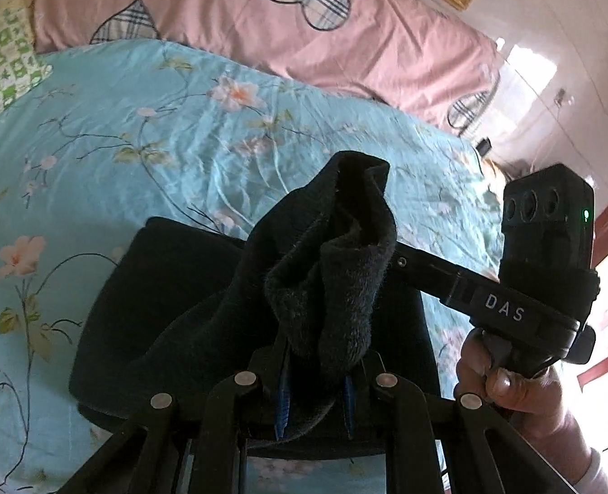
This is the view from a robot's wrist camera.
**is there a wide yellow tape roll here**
No.

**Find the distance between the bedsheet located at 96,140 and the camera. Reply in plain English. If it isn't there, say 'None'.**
Its depth is about 27.8 cm.

